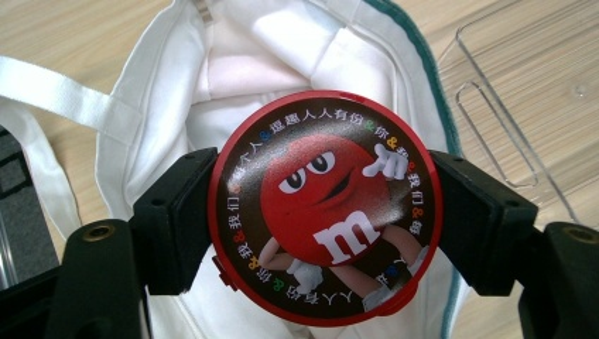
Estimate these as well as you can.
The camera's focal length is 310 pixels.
<question>Give me the depth of the surface at column 175, row 274.</question>
<answer>71 mm or so.</answer>
<question>Work out how far the surface at column 317, row 28 is from the camera's viewpoint.</question>
<answer>It's roughly 250 mm from the lens.</answer>
<question>What's the range from the camera to the surface at column 441, row 37?</question>
<answer>About 297 mm from the camera.</answer>
<question>Okay, the surface at column 31, row 243 versus the surface at column 520, row 105: which one's closer to the camera?</question>
<answer>The closer one is the surface at column 520, row 105.</answer>
<question>what depth is the surface at column 304, row 61 at</question>
<answer>Approximately 247 mm.</answer>
